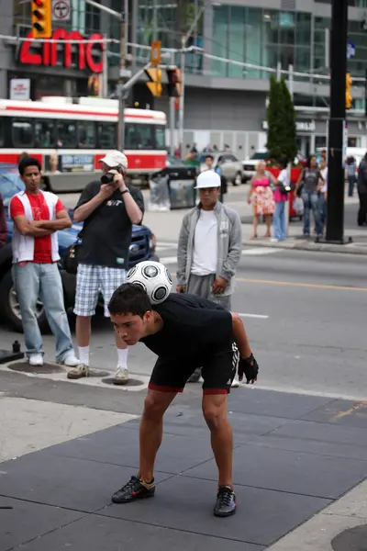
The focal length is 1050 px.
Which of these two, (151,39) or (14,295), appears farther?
(151,39)

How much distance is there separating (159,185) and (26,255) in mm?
22438

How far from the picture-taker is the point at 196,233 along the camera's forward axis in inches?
364

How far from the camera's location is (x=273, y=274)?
17.2 metres

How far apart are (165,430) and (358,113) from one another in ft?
235

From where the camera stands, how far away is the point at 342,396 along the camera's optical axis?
8.86 metres

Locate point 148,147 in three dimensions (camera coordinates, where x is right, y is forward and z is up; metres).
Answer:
(-1.55, 46.31, 5.62)

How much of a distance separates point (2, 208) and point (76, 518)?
4230 mm

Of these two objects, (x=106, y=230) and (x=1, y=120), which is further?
(x=1, y=120)

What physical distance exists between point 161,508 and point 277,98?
89.4 ft

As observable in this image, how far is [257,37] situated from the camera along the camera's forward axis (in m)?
69.8

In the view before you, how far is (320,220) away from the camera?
2322 cm

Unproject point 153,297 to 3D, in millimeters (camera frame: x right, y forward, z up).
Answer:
(-155, 5477, -117)

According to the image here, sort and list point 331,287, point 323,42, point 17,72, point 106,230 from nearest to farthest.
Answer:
point 106,230 → point 331,287 → point 17,72 → point 323,42

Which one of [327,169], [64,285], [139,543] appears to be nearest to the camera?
[139,543]

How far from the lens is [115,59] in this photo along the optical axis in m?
60.2

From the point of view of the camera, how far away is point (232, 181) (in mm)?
50562

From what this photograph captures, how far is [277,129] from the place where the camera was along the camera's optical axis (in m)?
31.7

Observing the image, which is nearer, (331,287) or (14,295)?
(14,295)

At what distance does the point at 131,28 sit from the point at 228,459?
190 feet

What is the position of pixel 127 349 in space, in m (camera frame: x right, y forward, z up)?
(-0.53, 10.10, -0.71)

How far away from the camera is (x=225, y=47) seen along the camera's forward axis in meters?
68.2

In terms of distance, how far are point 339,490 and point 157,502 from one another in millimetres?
1074
